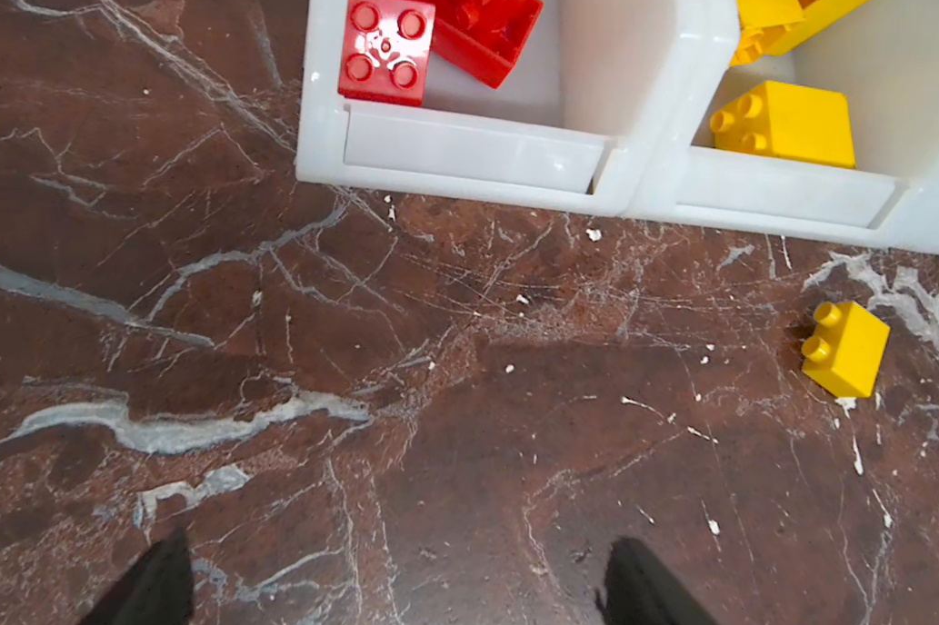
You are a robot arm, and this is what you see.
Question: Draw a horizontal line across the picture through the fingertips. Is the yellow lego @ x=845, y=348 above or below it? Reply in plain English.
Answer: In the picture, the yellow lego @ x=845, y=348 is above the fingertips.

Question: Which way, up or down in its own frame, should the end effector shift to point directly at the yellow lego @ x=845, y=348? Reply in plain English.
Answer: In the gripper frame, the vertical direction toward the yellow lego @ x=845, y=348 is down.

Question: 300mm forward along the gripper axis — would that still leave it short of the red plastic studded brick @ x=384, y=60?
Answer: no

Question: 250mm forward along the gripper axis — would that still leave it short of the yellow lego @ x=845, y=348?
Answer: no

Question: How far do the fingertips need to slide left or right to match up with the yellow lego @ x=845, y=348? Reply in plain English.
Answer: The TCP must translate sideways to align with the yellow lego @ x=845, y=348, by 184mm right.

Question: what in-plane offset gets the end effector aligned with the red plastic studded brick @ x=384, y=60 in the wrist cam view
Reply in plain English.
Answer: The in-plane displacement between the gripper axis and the red plastic studded brick @ x=384, y=60 amounts to 2mm left and 39mm up.

